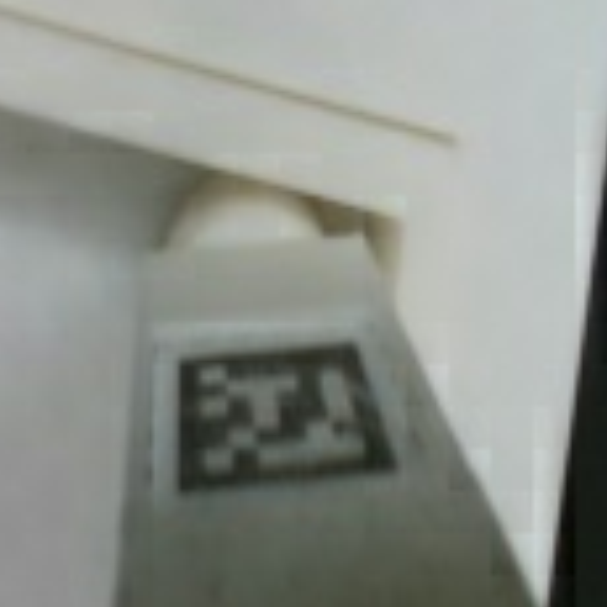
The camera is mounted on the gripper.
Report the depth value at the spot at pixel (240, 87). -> approximately 11.4 cm
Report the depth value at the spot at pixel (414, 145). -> approximately 11.6 cm
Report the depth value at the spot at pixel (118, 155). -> approximately 14.0 cm
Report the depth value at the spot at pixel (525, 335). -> approximately 12.0 cm
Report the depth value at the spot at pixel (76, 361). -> approximately 14.5 cm
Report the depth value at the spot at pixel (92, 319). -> approximately 14.4 cm
